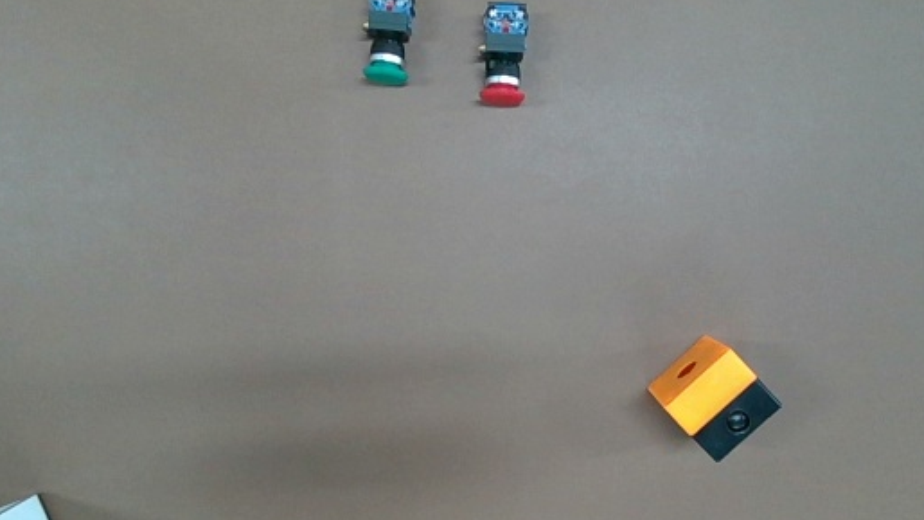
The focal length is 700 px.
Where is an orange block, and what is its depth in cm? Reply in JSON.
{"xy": [709, 375], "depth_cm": 56.3}
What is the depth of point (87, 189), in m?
0.63
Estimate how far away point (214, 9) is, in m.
0.61
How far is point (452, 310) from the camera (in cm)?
63.7
